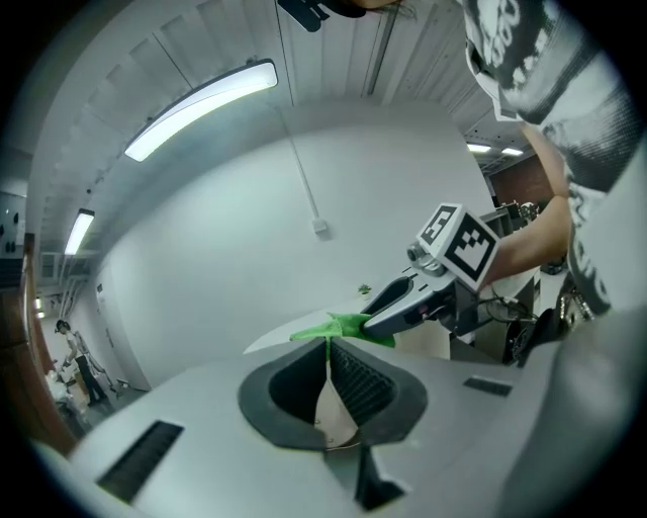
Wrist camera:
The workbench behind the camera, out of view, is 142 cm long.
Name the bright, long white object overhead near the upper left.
A ceiling light
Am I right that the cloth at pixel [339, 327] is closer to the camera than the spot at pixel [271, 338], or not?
yep
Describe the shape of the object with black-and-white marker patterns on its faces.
A cube
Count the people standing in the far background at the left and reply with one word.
One
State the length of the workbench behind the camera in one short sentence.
The workbench behind the camera is 142 cm long.
